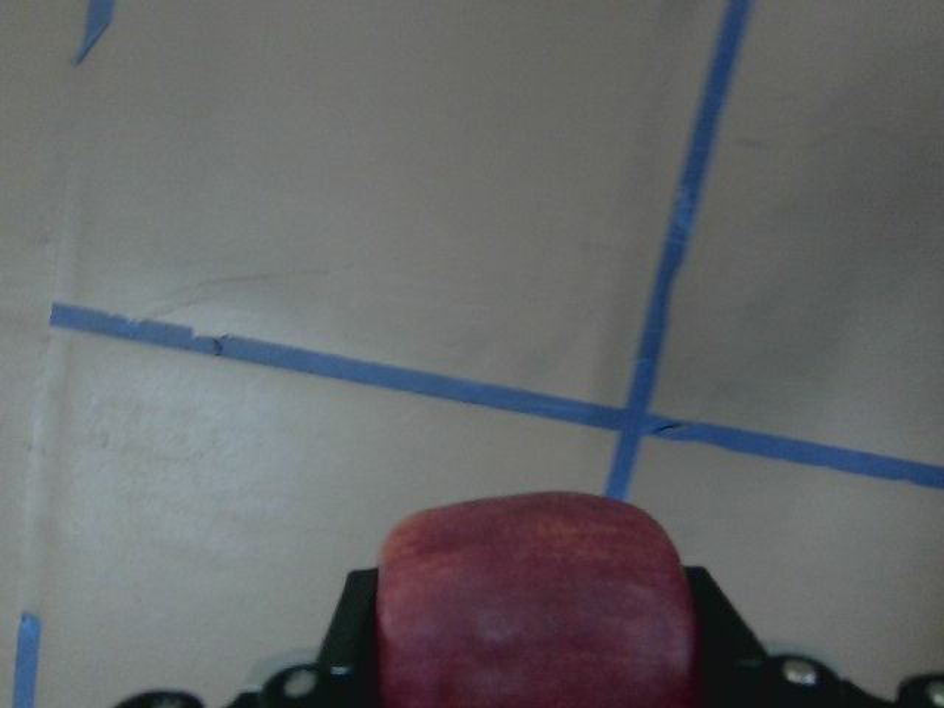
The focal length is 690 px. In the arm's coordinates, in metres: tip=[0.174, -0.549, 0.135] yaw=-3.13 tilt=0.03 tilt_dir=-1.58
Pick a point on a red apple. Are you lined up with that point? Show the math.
Red apple: at (528, 601)
Going straight down, the gripper lands at: (525, 600)
Error right in the image ≈ -0.001 m
Error up in the image ≈ 0.012 m
Image right, in the arm's axes = (cos(yaw), sin(yaw)) = (cos(-3.13), sin(-3.13)) = (-1.000, -0.012)
Image up, in the arm's axes = (-sin(yaw), cos(yaw)) = (0.012, -1.000)
Move = error right · image right + error up · image up = -0.001 · (-1.000, -0.012) + 0.012 · (0.012, -1.000) = (0.001, -0.012) m
New position = tip + move = (0.174, -0.549) + (0.001, -0.012) = (0.175, -0.561) m
Length of the move = √(0.001² + (-0.012)²) = 0.012 m
Lined up (within 0.02 m)? 0.012 < 0.02, so yes
